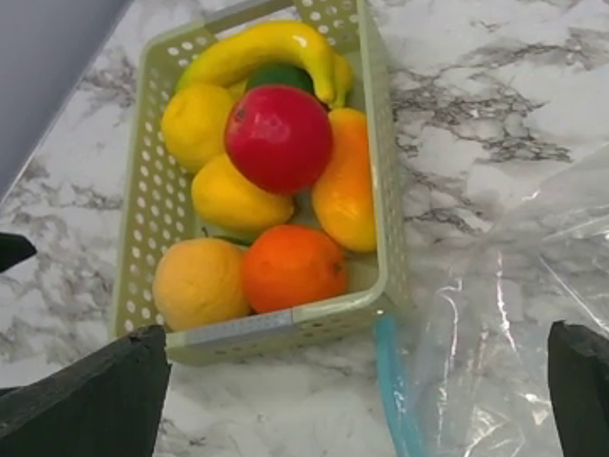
(1) Let me know the depth of the red apple.
Solution: It's roughly 0.448 m from the lens.
(2) Let me know the depth of the basket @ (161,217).
Solution: It's roughly 0.543 m from the lens.
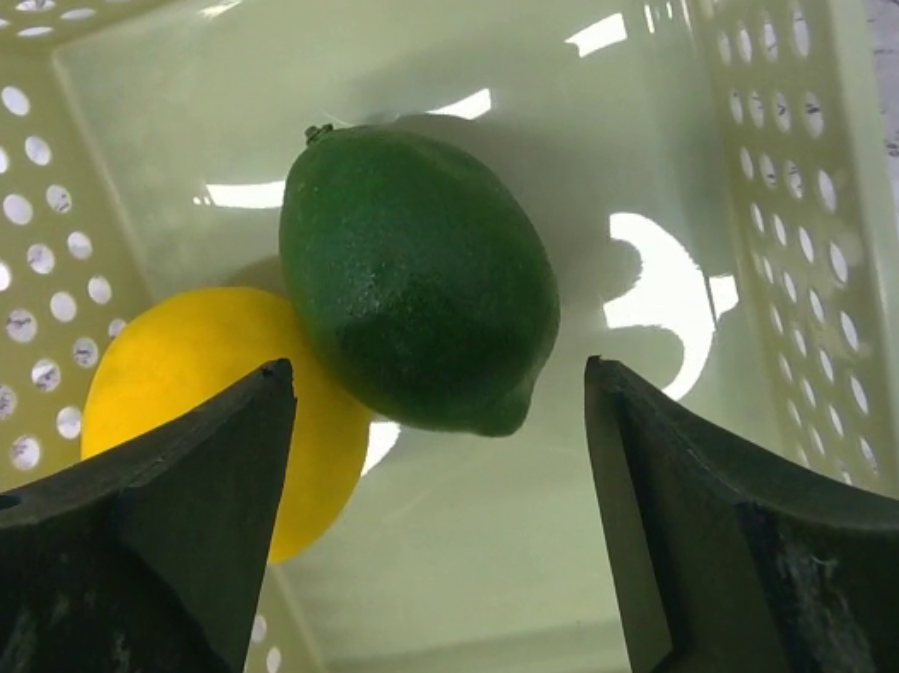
(3) Let me know the depth of the pale green slotted plastic basket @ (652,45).
Solution: It's roughly 0.188 m from the lens.
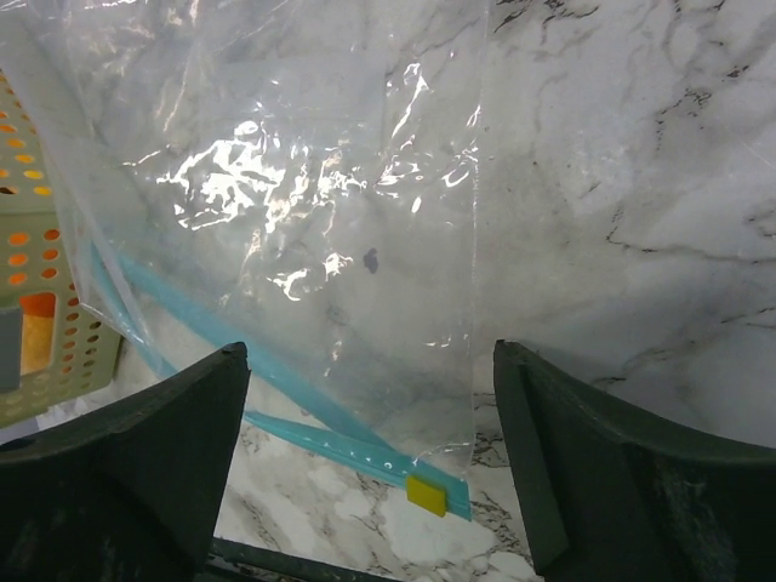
(4) Let me know the depth of the basket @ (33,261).
Solution: It's roughly 0.258 m from the lens.
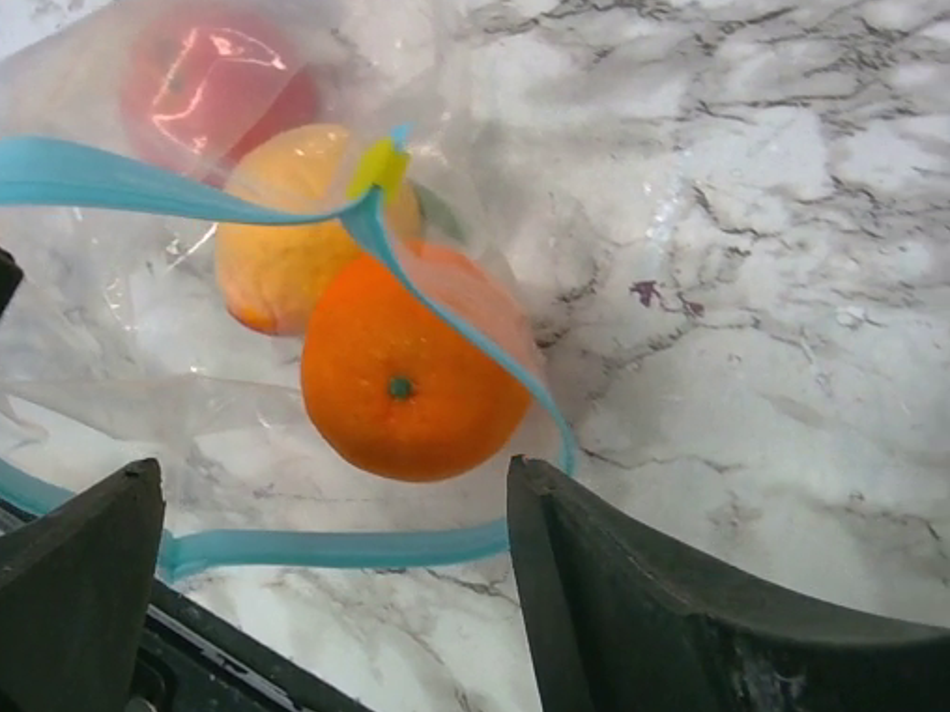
(5) Let me know the depth of the orange @ (404,397).
Solution: It's roughly 0.207 m from the lens.
